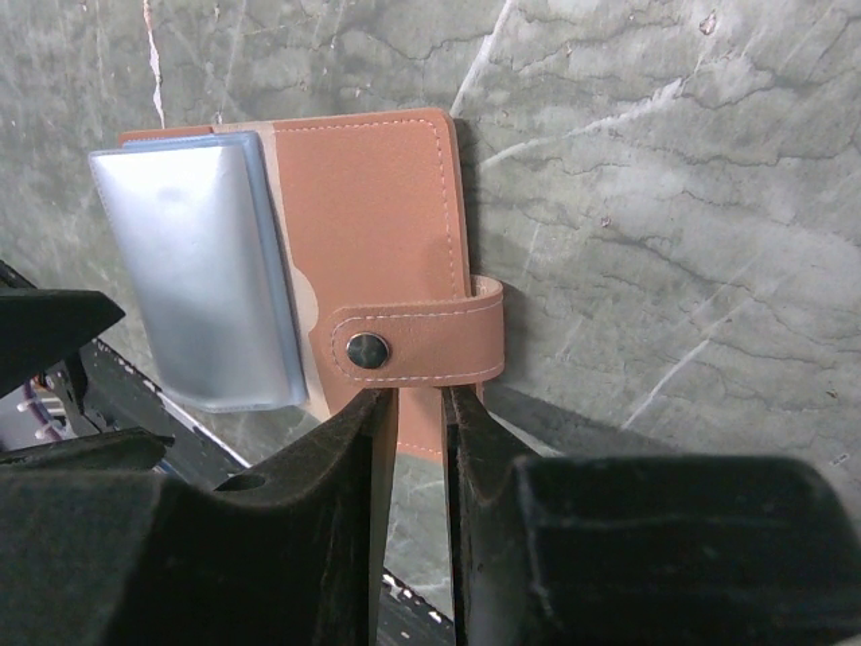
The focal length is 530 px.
wondering how long the card holder located at (198, 249) is
Roughly 9.3 cm.
Distance of the card holder located at (198, 249) from the lens?
Roughly 16.9 cm.
